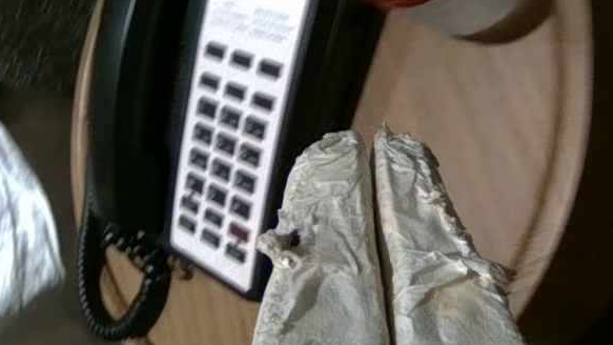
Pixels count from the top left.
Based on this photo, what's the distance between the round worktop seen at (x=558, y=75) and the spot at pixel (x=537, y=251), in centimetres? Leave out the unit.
8.0
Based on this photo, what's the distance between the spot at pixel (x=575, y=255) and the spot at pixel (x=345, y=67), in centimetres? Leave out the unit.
14.9
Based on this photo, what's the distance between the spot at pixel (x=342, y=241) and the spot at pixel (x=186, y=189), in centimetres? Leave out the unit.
32.8
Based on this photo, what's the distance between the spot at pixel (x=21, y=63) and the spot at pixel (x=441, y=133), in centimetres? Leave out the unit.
43.5
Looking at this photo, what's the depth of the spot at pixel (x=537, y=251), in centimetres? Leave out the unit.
30.0
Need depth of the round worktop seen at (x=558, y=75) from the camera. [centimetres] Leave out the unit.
30.5
